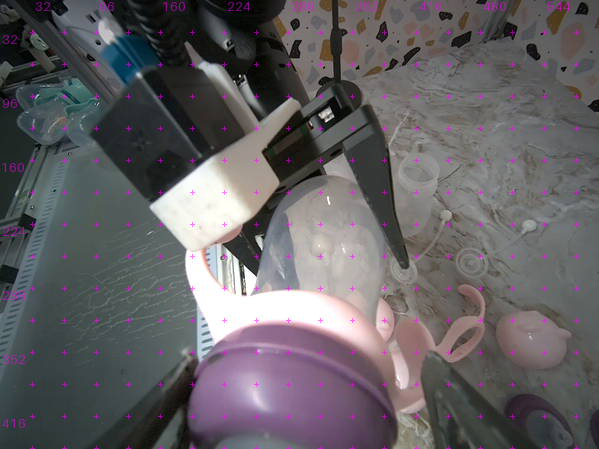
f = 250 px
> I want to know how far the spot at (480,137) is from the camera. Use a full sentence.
From where the picture was taken, the spot at (480,137) is about 50.6 cm away.
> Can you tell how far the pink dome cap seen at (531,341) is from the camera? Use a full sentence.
In camera coordinates, the pink dome cap seen at (531,341) has a depth of 30.0 cm.
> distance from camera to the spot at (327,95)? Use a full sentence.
The range from the camera to the spot at (327,95) is 13.5 cm.
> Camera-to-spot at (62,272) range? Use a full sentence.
The photo places the spot at (62,272) at a depth of 52.2 cm.
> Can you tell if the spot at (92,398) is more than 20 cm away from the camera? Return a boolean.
true
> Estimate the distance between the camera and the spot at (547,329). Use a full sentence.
The scene depth at the spot at (547,329) is 29.6 cm.
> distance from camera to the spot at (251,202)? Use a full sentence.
By my estimate, the spot at (251,202) is 8.7 cm from the camera.
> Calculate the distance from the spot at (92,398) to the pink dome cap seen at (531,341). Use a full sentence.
The estimated distance from the pink dome cap seen at (531,341) to the spot at (92,398) is 62.7 cm.
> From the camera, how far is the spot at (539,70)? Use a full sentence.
The photo places the spot at (539,70) at a depth of 56.4 cm.
